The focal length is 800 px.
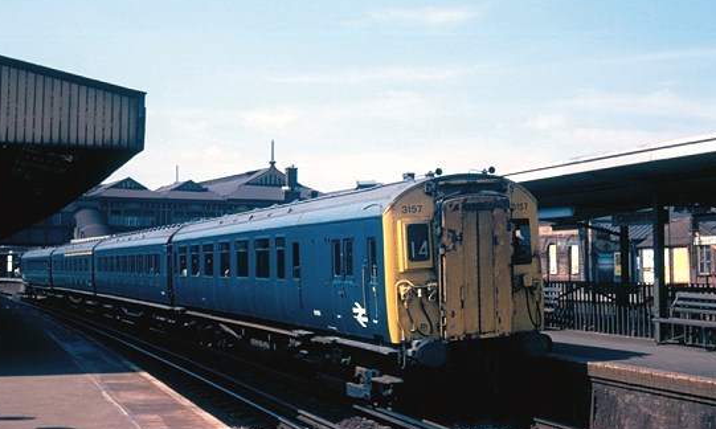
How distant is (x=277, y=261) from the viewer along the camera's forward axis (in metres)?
14.2

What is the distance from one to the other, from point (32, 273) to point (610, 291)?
36.8 m

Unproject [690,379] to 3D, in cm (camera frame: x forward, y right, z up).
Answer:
(937, 389, -193)

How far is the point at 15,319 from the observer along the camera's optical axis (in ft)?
85.8

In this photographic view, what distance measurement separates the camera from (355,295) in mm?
11354

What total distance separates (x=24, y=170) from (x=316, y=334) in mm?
9602

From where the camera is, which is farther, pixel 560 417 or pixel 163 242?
pixel 163 242

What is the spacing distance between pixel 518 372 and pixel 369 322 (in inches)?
99.8

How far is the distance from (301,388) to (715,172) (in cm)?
766

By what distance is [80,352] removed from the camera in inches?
670

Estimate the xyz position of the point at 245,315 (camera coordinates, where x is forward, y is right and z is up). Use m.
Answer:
(16.00, -2.25, -2.03)

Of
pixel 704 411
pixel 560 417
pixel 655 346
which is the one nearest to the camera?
pixel 704 411

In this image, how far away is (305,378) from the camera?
47.8 ft

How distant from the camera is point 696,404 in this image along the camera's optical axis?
9.33m

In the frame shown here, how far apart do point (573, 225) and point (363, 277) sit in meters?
9.32

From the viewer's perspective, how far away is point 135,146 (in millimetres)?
15947

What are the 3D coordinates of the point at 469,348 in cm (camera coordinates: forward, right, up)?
(1096, 152, -184)

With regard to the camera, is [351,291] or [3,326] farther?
[3,326]

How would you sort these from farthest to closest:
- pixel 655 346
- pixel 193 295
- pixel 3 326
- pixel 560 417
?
pixel 3 326 → pixel 193 295 → pixel 655 346 → pixel 560 417

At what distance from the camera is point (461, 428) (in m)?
10.9

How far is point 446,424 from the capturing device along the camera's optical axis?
1111 centimetres

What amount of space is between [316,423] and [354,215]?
2.94 metres
